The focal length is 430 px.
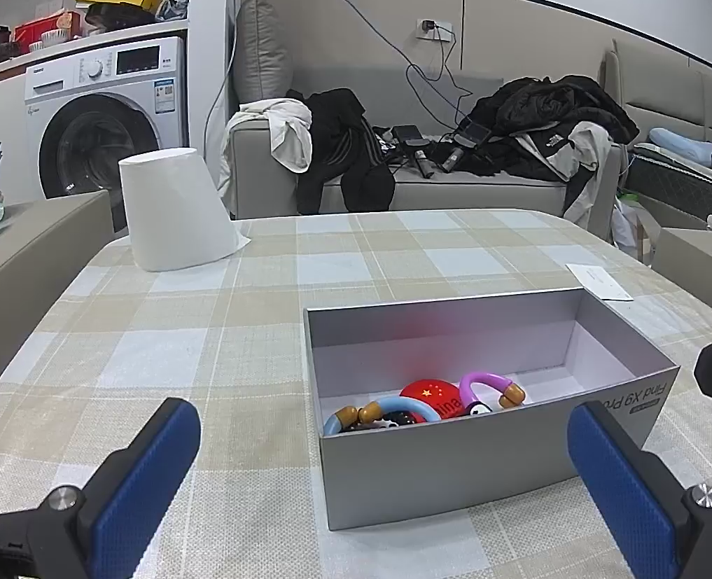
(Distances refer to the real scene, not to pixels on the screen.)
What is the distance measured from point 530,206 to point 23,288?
1376 mm

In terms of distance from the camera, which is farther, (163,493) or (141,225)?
(141,225)

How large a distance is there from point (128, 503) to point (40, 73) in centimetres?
158.3

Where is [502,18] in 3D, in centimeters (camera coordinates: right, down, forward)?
(68.1, -129.8, 168.1)

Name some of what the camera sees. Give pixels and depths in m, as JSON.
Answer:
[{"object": "desk", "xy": [213, 340], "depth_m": 0.316}]

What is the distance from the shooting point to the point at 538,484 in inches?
7.28

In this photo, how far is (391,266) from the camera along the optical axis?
446 millimetres

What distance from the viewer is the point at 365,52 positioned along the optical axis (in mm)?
1667

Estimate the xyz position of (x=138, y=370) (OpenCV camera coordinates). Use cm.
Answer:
(-15.6, 5.7, 27.6)

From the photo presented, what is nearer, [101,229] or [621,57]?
[101,229]

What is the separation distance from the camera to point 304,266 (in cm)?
44.4

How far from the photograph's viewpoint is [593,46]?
1.77m

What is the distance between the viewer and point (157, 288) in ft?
1.29

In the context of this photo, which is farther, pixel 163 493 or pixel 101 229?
pixel 101 229

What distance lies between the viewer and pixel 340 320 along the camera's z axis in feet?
0.77

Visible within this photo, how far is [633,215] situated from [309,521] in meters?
1.74

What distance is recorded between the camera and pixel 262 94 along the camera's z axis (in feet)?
4.42

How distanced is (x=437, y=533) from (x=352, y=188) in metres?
1.11
